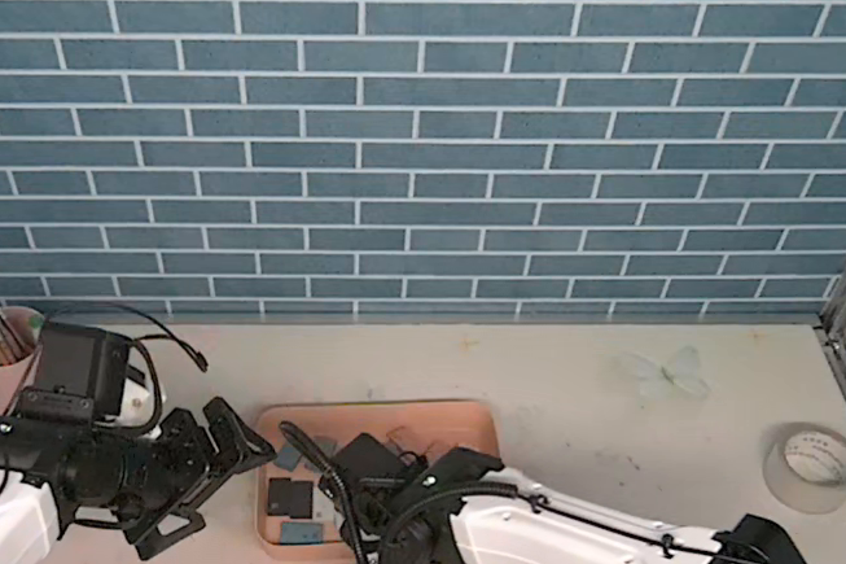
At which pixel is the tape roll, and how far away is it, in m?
(811, 467), 1.101 m
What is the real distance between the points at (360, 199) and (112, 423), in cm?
49.0
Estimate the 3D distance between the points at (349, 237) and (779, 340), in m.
0.569
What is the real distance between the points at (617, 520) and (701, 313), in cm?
76.8
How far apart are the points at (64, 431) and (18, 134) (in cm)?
59.6
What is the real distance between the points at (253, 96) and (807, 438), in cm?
72.7
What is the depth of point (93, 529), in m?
0.714
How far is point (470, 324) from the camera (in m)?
1.238
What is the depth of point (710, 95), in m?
1.029
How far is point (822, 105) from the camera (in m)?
1.037
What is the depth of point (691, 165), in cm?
109.5
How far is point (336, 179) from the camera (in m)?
1.103
